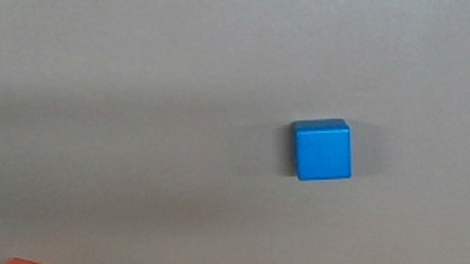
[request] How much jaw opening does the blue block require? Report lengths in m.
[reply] 0.050 m.
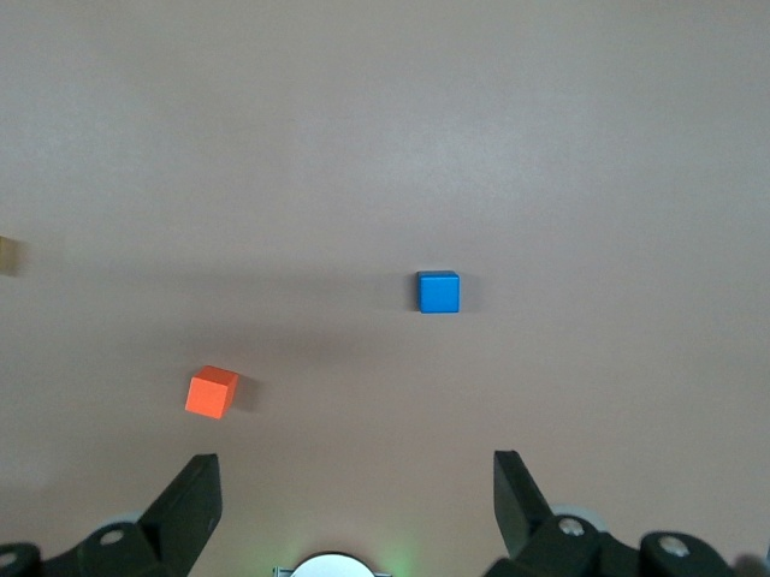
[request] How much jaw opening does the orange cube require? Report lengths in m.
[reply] 0.056 m.
